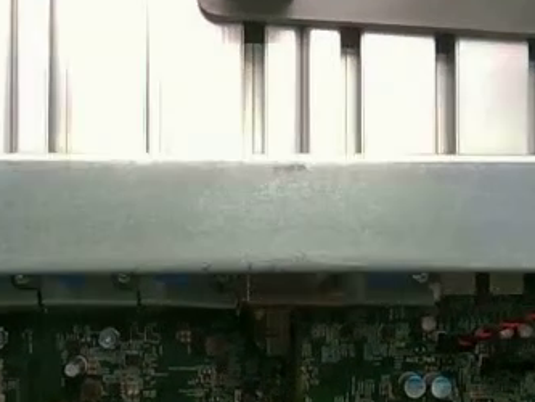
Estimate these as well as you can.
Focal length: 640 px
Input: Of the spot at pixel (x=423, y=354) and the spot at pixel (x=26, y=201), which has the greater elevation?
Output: the spot at pixel (x=26, y=201)
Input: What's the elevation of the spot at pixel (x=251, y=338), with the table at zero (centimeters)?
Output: 1.7 cm
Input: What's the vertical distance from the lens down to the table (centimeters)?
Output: 25.6 cm
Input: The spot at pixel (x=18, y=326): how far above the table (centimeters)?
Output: 1.5 cm
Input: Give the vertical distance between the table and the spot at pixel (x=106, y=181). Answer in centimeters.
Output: 16.7 cm
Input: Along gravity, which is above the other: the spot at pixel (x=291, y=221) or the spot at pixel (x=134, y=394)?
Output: the spot at pixel (x=291, y=221)
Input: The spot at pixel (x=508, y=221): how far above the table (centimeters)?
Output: 16.7 cm
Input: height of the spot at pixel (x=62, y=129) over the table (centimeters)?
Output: 0.0 cm
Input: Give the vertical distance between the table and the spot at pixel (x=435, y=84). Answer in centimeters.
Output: 0.0 cm
